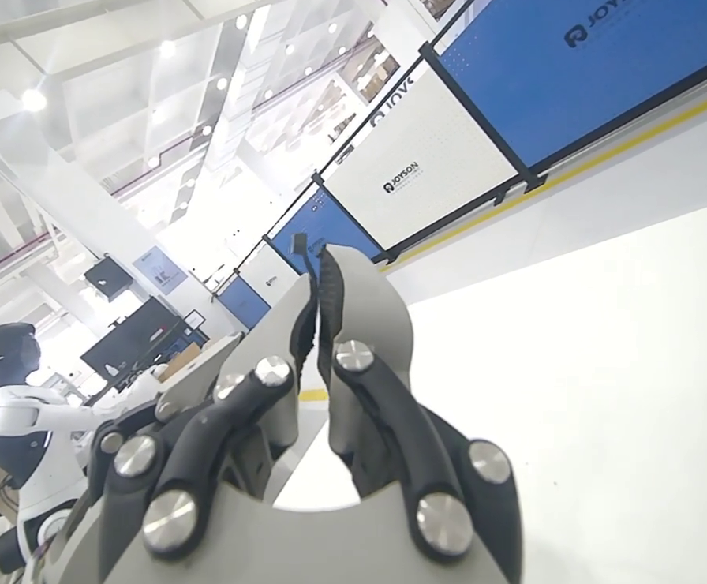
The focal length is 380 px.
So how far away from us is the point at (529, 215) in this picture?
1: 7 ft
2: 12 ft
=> 1
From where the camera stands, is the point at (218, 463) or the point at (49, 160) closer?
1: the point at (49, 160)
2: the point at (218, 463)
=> 2
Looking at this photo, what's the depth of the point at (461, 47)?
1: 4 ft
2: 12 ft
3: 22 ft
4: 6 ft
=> 4
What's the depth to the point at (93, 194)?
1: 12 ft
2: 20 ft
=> 1
